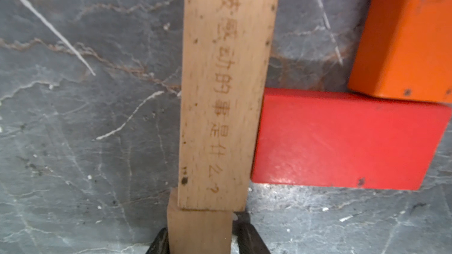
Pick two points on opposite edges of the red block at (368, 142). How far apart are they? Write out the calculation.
Real span ≈ 5.9 cm
Edges: (258, 135), (436, 147)
Span in pixels = √((436 - 258)² + (147 - 135)²) = 178 px
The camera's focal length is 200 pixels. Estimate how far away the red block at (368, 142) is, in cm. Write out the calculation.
Depth = focal length × real span / span in pixels = 200 × 5.9 / 178 = 6.6 cm
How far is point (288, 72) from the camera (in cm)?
7.2
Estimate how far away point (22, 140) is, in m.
0.079
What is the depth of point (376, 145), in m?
0.065
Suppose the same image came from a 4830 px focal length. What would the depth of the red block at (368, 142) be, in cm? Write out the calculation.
Depth = focal length × real span / span in pixels = 4830 × 5.9 / 178 = 160.1 cm
